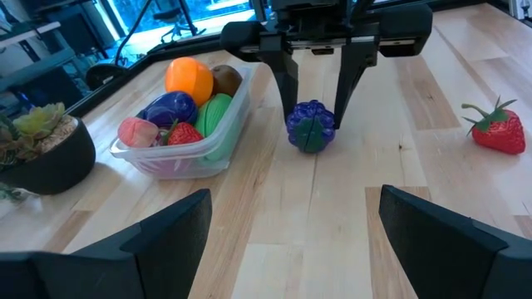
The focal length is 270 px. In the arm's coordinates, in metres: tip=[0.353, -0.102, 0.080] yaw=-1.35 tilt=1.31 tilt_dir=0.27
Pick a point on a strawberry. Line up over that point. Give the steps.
Strawberry: at (499, 131)
Going straight down, the gripper lands: below the image
Offset right in the image ≈ 0.159 m
Offset up in the image ≈ 0.098 m
Image right, in the arm's axes = (cos(yaw), sin(yaw)) = (cos(-1.35), sin(-1.35)) = (0.219, -0.976)
Image up, in the arm's axes = (-sin(yaw), cos(yaw)) = (0.976, 0.219)
Move = offset right × image right + offset up × image up = 0.159 × (0.219, -0.976) + 0.098 × (0.976, 0.219) = (0.130, -0.134) m
Target = tip + move = (0.353, -0.102) + (0.130, -0.134) = (0.483, -0.236) m
Length of the move = √(0.130² + (-0.134)²) = 0.187 m
Lined up before moving (within 0.02 m)? 0.187 ≥ 0.02, so no
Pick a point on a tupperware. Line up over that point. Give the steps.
Tupperware: at (218, 148)
Going straight down, the gripper lands: below the image
Offset right in the image ≈ -0.069 m
Offset up in the image ≈ 0.134 m
Image right, in the arm's axes = (cos(yaw), sin(yaw)) = (cos(-1.35), sin(-1.35)) = (0.219, -0.976)
Image up, in the arm's axes = (-sin(yaw), cos(yaw)) = (0.976, 0.219)
Move = offset right × image right + offset up × image up = -0.069 × (0.219, -0.976) + 0.134 × (0.976, 0.219) = (0.116, 0.097) m
Target = tip + move = (0.353, -0.102) + (0.116, 0.097) = (0.469, -0.005) m
Length of the move = √(0.116² + 0.097²) = 0.151 m
Lined up before moving (within 0.02 m)? 0.151 ≥ 0.02, so no
